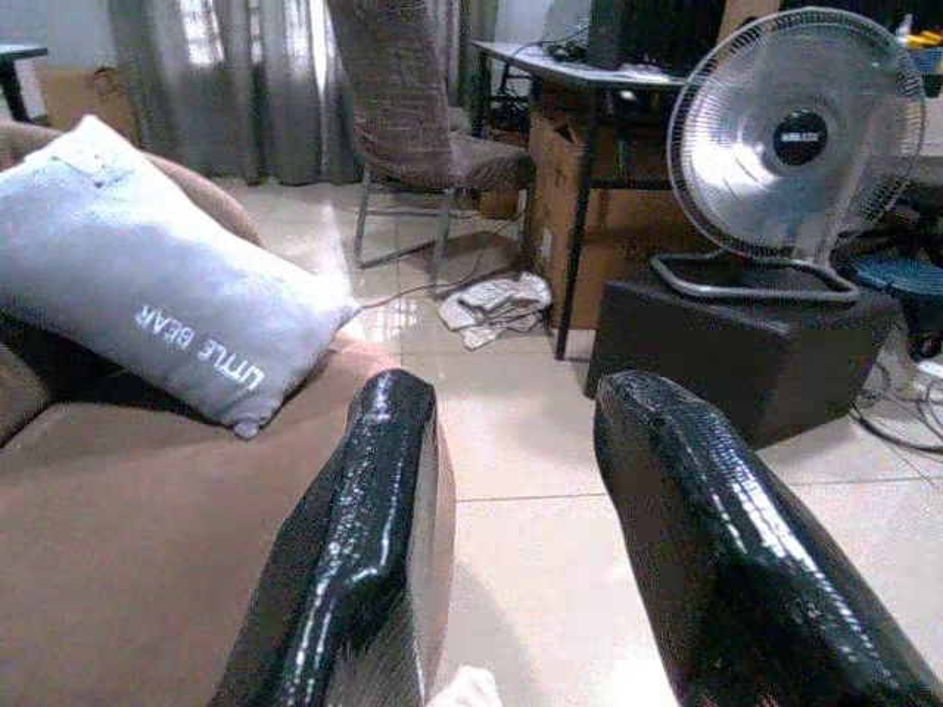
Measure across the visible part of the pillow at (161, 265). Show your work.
Physical size: about 20.1 cm
Endpoints: (100, 353), (200, 211)
Size in the image = sqrt((200 - 100)^2 + (353 - 211)^2) = 174 px
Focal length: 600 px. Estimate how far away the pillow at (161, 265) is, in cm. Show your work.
Depth = focal length * physical size / size in the image = 600 * 20.1 / 174 = 69.3 cm
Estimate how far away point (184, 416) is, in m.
0.680
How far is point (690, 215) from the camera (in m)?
1.221
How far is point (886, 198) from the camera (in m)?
1.166
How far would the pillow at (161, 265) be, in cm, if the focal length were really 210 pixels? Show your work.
Depth = focal length * physical size / size in the image = 210 * 20.1 / 174 = 24.3 cm
